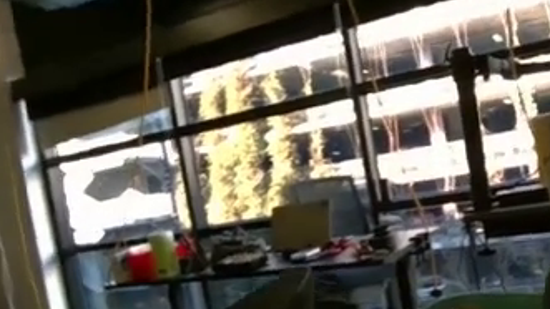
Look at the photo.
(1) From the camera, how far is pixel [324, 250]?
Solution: Maybe 2.41 m.
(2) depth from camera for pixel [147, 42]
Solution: The depth is 3.85 m.
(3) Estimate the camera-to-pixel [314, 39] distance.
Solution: Close to 3.51 m.
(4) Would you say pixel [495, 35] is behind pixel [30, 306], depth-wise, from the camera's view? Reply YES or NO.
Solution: NO.
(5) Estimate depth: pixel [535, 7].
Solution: Somewhere near 2.88 m.
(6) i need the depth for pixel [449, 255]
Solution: That's 2.98 m.
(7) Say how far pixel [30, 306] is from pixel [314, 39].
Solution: 2.90 m
